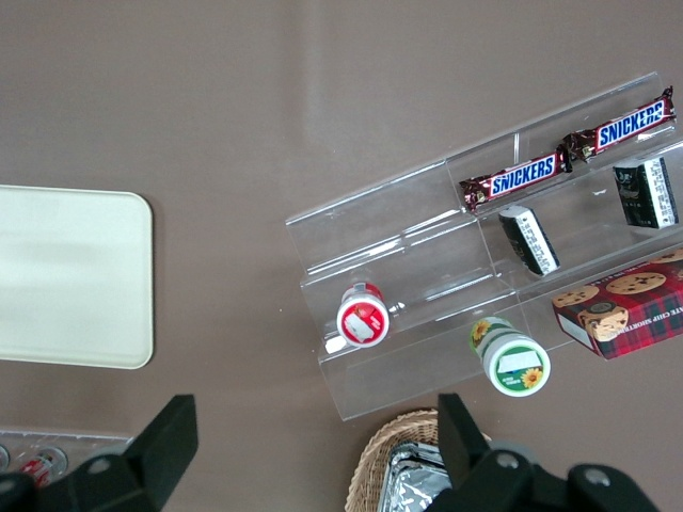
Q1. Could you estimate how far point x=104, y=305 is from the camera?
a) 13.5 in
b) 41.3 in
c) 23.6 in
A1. c)

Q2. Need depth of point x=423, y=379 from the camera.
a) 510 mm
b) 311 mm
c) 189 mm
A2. a)

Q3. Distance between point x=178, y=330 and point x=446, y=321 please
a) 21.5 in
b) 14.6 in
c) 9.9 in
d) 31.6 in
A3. b)

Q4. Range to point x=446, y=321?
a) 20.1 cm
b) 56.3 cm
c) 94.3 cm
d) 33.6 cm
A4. b)

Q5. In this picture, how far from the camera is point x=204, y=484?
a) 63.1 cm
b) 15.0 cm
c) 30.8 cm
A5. a)

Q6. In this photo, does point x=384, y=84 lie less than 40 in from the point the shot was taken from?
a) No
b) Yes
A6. b)

